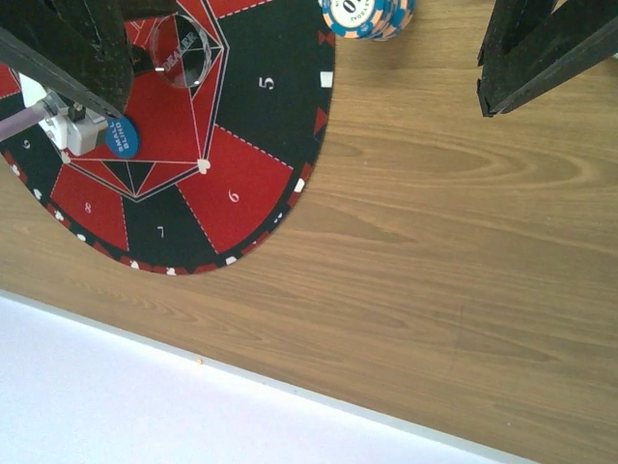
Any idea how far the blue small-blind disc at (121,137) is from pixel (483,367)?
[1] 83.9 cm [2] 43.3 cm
[2]
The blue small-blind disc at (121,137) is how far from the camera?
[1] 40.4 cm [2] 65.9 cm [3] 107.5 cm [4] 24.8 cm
[1]
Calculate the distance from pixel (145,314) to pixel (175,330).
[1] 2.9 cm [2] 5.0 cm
[2]
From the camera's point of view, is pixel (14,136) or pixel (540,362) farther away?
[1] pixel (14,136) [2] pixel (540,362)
[1]
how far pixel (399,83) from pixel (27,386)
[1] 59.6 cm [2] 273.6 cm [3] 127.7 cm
[1]
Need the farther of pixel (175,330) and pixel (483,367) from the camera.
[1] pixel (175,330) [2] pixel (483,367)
[1]
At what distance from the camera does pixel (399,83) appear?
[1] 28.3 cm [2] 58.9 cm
[1]
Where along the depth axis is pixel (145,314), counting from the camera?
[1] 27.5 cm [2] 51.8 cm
[2]
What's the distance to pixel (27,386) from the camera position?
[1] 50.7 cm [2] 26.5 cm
[1]
